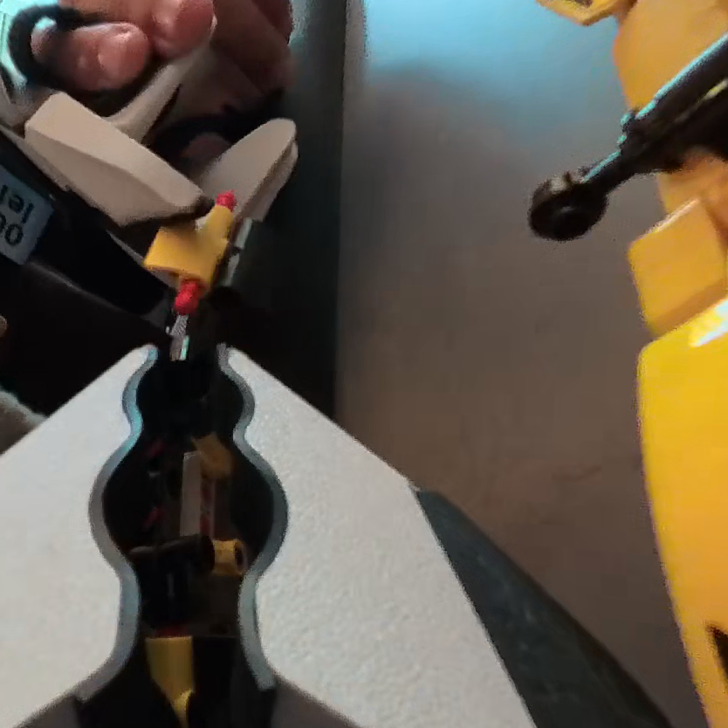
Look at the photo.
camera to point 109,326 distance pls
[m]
Approximately 0.363 m
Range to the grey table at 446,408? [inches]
Approximately 7.0 in
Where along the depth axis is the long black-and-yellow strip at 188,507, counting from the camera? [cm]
Approximately 13.1 cm
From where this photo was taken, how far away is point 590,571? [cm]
Approximately 12.7 cm
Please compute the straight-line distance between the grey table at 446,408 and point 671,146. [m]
Approximately 0.104 m
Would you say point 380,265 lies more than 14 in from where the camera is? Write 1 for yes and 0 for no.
0
